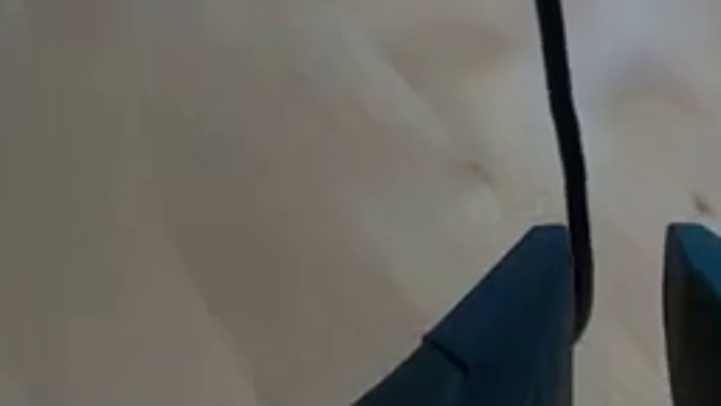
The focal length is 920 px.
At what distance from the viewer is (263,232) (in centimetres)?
25.2

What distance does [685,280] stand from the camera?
8.6cm

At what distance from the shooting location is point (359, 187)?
0.263 metres

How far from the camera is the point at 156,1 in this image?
0.305 meters

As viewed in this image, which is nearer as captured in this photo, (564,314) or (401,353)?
(564,314)

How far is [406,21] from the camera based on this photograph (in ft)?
1.014

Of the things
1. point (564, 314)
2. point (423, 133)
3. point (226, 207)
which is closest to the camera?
point (564, 314)

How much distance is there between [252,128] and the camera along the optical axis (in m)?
0.274

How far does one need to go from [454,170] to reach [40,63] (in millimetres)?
125

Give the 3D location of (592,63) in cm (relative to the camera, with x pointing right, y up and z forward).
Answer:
(7.9, 4.7, 30.3)

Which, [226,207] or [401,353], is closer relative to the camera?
[401,353]

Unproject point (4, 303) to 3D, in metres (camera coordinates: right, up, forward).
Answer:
(-0.081, -0.022, 0.235)

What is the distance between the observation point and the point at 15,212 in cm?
25.1

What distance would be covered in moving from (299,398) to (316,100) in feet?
0.318

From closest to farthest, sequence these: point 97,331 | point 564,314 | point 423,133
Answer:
point 564,314
point 97,331
point 423,133

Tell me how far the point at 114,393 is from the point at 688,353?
0.532 feet

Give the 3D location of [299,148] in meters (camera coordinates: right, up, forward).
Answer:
(-0.016, 0.016, 0.271)

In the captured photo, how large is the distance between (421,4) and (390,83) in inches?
1.63

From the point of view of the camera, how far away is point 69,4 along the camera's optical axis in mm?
300

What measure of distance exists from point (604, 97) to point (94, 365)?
17.0cm

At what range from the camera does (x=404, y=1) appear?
315 millimetres

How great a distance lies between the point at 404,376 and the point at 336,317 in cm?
16.7

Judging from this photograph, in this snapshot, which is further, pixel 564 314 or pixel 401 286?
pixel 401 286
